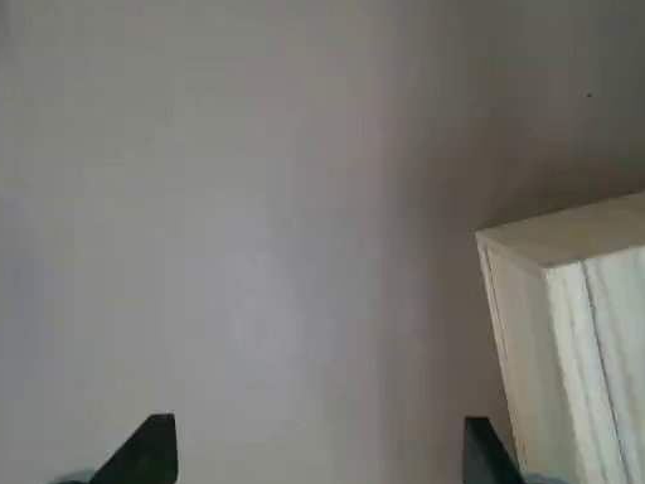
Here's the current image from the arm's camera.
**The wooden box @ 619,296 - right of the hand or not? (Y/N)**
Y.

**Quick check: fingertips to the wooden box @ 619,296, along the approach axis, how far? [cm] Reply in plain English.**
The fingertips would draw even with the wooden box @ 619,296 after a forward move of 19.9 centimeters.

